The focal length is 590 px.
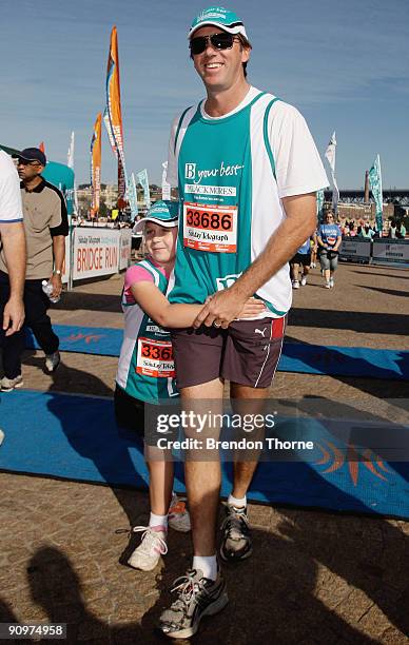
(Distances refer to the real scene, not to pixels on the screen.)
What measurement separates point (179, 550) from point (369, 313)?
958cm

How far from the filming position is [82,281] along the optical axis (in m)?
15.2

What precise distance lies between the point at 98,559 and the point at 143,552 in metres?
0.24

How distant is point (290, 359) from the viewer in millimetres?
7273

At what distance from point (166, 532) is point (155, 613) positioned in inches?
20.2

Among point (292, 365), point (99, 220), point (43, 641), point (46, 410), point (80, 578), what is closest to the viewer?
point (43, 641)

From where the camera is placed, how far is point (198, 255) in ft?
8.45

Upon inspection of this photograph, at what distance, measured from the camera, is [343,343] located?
8.57 meters

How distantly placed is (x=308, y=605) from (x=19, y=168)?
475 centimetres

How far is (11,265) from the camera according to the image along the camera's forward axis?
3.54m

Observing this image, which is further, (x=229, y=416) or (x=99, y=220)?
(x=99, y=220)

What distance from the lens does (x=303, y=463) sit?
4016 mm

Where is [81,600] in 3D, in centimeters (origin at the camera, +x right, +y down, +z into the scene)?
(-53, 120, 254)

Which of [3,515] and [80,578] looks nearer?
[80,578]

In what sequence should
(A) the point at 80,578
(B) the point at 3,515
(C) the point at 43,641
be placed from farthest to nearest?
1. (B) the point at 3,515
2. (A) the point at 80,578
3. (C) the point at 43,641

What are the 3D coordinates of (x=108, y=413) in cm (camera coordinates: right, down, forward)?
(-80, 76, 487)

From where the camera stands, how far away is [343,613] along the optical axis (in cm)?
249

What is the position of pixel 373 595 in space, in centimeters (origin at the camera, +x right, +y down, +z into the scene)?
(76, 122, 262)

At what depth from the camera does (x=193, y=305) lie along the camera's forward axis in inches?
99.1

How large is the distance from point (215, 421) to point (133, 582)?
2.77ft

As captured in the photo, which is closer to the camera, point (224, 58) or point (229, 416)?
point (224, 58)

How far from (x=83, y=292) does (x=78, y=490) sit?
10.3 m

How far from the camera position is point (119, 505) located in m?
3.41
